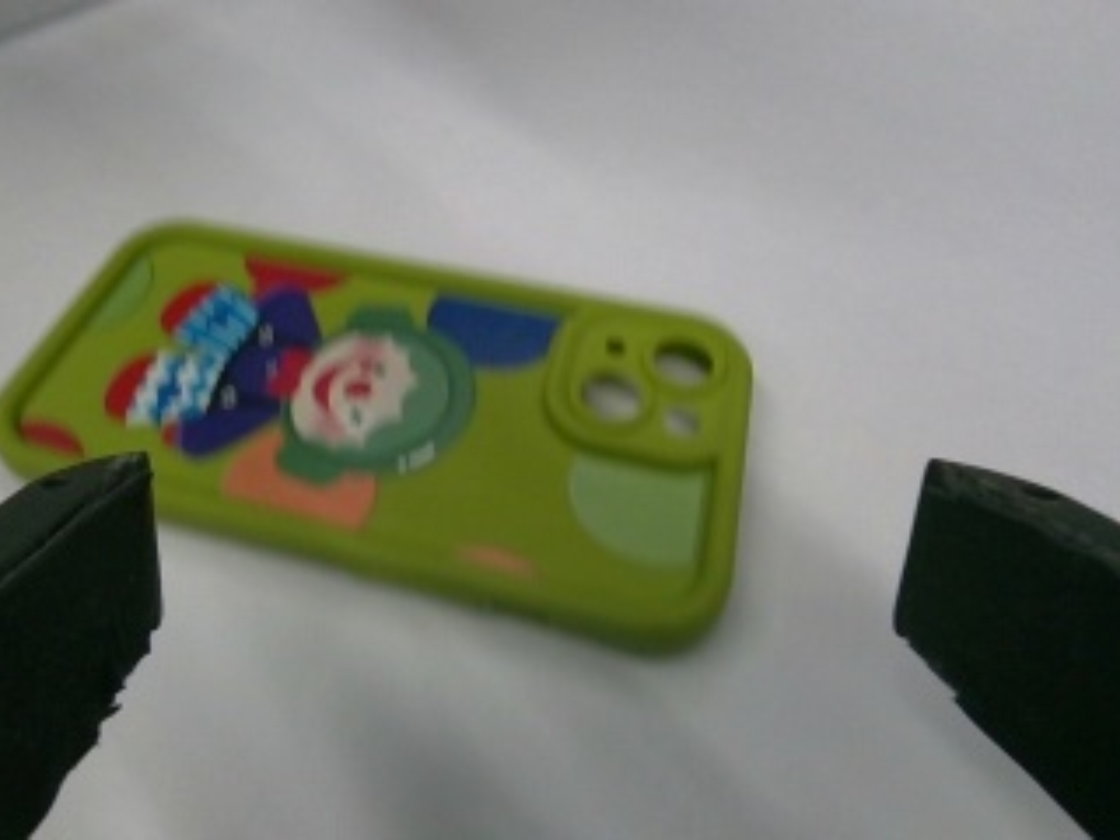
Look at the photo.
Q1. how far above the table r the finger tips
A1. 4.0 cm

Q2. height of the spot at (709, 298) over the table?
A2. 0.0 cm

